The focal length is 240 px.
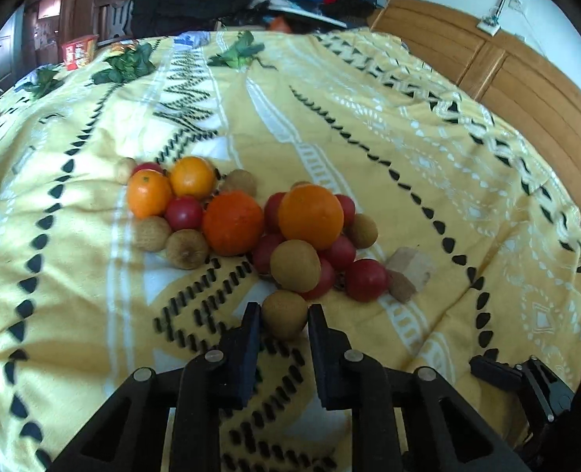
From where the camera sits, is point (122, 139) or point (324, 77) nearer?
point (122, 139)

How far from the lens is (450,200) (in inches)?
9.11

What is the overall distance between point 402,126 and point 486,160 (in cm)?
16.7

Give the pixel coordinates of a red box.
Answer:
(79, 51)

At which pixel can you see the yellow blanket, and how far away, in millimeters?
(92, 302), 98 millimeters

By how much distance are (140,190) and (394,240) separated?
0.614 feet

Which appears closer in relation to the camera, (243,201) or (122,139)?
(243,201)

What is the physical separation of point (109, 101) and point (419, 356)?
0.420 meters

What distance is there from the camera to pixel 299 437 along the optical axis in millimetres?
81

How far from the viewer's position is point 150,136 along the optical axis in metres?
0.185

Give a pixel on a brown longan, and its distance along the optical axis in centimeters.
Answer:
[285,314], 10.9 centimeters

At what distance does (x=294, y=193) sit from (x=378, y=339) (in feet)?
0.324

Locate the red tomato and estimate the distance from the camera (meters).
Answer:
[367,280], 0.142 meters

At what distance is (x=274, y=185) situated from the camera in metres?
0.183

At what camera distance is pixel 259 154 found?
19.6 centimetres

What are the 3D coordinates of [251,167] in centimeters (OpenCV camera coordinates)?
(-3.1, -5.5, 18.5)

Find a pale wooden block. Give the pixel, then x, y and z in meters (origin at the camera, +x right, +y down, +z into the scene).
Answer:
(410, 267), at (0.077, 0.019, 0.140)

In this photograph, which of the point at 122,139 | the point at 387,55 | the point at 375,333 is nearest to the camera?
the point at 375,333

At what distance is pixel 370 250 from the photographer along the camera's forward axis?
0.560 feet

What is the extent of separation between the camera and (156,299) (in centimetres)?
11.5

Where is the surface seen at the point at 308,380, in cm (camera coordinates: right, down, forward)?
(0.9, 6.8, 10.0)

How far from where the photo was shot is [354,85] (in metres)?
0.485
